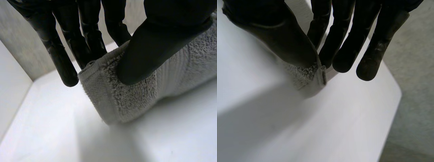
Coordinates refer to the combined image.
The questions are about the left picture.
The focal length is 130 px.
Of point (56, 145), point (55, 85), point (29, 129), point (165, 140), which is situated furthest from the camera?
point (55, 85)

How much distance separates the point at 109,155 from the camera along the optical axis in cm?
24.4

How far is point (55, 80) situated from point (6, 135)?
0.909 feet

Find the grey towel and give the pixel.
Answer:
(119,98)

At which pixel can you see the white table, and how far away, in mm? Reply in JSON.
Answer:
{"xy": [51, 135], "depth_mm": 342}

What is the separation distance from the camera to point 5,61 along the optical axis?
578 millimetres

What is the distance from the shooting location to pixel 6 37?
0.62 meters

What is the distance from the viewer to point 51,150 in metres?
0.30

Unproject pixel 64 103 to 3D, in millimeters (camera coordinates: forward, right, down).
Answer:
(437, -148, 71)

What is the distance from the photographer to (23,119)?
0.45 meters

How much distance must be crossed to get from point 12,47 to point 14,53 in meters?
0.03

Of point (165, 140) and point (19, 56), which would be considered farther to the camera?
point (19, 56)

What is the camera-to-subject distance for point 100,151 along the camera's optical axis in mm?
259

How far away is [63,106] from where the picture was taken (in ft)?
1.39

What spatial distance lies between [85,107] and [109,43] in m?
0.49

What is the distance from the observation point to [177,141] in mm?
222

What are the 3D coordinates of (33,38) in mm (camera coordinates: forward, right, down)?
(653, -372, -220)

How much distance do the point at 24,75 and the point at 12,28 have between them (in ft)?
0.74

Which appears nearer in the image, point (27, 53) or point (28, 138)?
point (28, 138)
